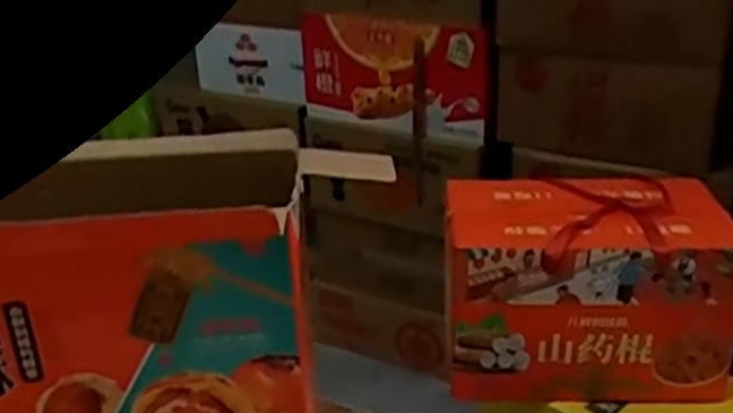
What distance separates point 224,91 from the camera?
84.44 inches

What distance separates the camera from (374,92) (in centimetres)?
191.6

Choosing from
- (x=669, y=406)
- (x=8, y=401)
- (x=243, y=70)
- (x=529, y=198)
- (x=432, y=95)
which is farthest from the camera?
(x=243, y=70)

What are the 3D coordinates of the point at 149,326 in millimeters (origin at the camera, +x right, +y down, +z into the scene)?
(-165, 91, 624)

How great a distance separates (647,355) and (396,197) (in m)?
0.834

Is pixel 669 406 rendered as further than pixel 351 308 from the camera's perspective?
No

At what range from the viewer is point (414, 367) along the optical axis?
209.8cm

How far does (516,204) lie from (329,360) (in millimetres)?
1023

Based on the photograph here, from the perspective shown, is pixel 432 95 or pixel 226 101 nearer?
pixel 432 95

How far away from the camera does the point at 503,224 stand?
1243mm

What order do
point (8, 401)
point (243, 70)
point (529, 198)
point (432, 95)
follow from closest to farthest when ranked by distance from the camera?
point (8, 401) → point (529, 198) → point (432, 95) → point (243, 70)

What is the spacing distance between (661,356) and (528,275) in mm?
245

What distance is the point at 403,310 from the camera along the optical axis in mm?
2059

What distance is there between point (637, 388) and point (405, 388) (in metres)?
0.963

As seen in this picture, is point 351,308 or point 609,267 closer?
point 609,267

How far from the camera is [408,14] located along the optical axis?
1.790 meters

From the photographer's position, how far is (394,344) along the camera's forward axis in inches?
83.14

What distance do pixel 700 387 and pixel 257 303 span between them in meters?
0.834

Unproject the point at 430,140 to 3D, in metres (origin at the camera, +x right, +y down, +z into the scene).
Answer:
(0.143, -0.147, 1.828)

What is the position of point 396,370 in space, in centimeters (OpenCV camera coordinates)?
(7.8, 42.4, 211.3)

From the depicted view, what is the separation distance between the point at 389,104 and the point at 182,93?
2.094 feet

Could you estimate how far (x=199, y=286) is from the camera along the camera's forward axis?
62.2cm

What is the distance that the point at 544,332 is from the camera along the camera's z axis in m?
1.192
